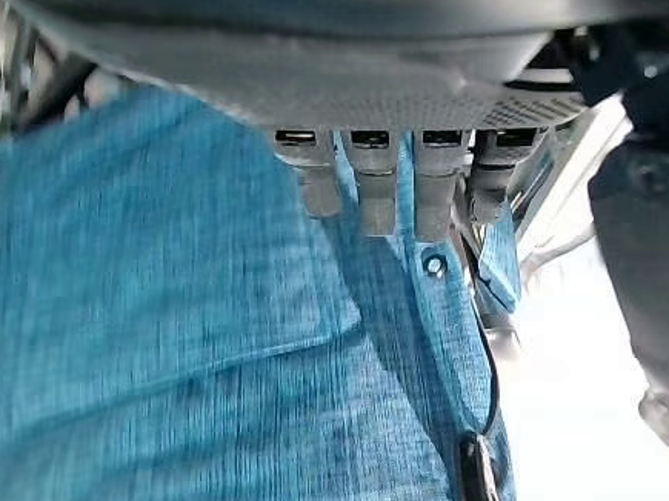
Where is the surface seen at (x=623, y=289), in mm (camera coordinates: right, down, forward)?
(49, 7, 73)

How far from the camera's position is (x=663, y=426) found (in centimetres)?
7.6

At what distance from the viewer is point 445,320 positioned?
279 mm

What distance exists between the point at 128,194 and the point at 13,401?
20.6 centimetres

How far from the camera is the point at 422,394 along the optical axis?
258mm

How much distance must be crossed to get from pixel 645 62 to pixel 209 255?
0.375 metres

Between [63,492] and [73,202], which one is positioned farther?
[73,202]

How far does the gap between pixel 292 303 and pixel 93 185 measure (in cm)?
30.8

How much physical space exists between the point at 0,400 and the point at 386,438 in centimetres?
35.2

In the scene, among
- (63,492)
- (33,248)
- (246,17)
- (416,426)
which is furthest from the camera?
(33,248)

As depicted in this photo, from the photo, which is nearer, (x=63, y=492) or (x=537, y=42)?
(x=537, y=42)

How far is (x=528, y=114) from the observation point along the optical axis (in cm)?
8.0

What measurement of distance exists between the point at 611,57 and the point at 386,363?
0.247m

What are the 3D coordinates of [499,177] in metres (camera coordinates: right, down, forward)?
(0.048, -0.021, 0.131)

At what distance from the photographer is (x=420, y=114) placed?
8.0 centimetres

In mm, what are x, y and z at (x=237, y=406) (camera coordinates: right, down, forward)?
(-64, 106, 325)

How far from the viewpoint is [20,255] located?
20.69 inches

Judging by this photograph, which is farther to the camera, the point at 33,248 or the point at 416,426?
the point at 33,248

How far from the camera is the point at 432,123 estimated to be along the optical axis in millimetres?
84

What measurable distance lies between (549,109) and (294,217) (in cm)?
31.4

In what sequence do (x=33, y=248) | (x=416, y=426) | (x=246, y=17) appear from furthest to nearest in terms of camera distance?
(x=33, y=248)
(x=416, y=426)
(x=246, y=17)

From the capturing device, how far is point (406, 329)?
0.295 m

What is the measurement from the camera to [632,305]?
0.072 metres
